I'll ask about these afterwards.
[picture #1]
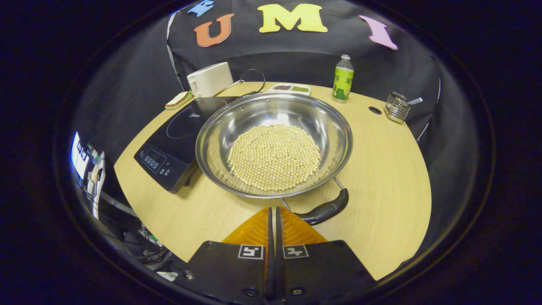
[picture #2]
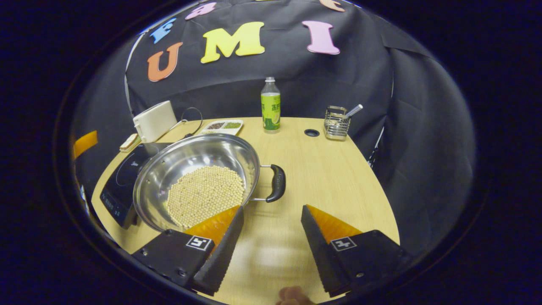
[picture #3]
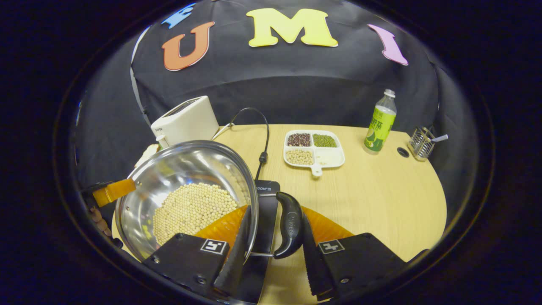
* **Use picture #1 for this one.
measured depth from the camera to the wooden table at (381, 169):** 222 millimeters.
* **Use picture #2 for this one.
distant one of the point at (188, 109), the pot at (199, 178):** The point at (188, 109).
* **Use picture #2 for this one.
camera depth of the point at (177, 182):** 260 millimeters.
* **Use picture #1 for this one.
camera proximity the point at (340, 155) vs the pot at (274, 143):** The point at (340, 155).
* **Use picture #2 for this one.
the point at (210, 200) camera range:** 227 millimeters.
